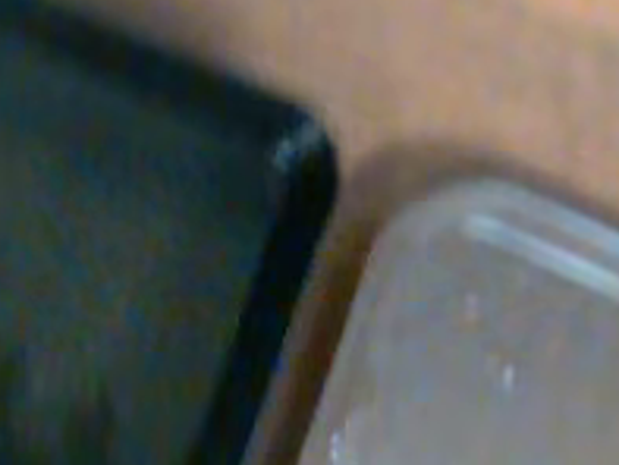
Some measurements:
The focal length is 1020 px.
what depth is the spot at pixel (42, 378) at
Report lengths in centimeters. 32.3 cm
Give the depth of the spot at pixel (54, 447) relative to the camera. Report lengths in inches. 12.6 in
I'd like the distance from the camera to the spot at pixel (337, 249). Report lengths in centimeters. 36.5 cm
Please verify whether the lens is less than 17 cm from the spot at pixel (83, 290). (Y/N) N
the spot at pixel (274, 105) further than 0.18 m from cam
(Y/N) Y
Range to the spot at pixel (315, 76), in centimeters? 37.3 cm
